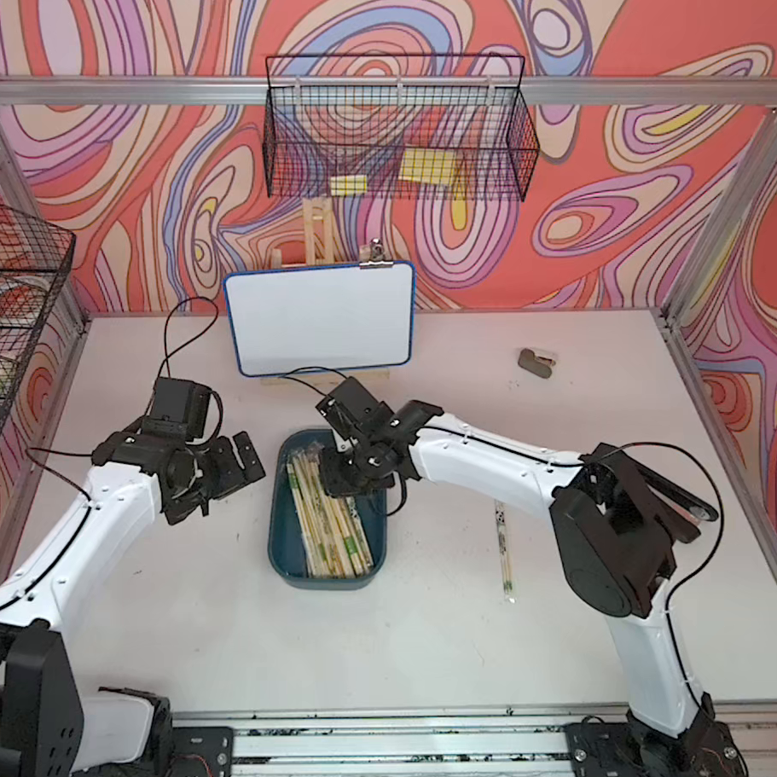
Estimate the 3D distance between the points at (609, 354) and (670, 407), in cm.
14.3
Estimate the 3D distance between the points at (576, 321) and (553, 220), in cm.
23.4
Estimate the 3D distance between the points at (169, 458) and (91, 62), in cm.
63.7
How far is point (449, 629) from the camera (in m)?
0.85
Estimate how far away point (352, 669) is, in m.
0.84
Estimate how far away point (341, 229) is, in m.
1.13
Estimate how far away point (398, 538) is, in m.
0.94
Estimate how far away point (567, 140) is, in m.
1.00
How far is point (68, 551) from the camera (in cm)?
48.9
